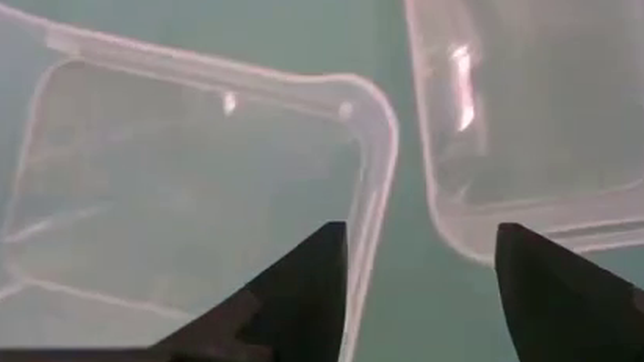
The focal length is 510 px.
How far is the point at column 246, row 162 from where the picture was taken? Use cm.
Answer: 27.1 cm
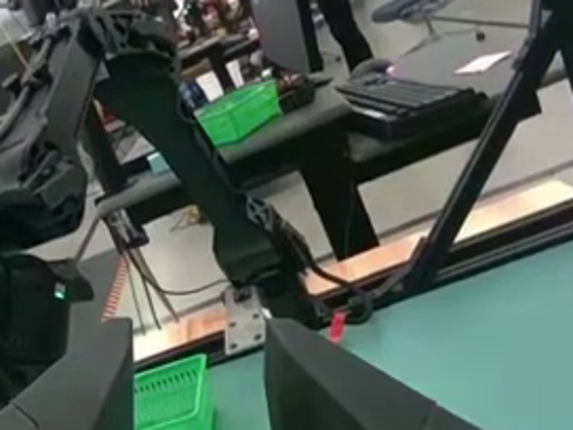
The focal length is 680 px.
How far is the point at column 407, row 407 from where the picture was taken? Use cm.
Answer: 7.8 cm
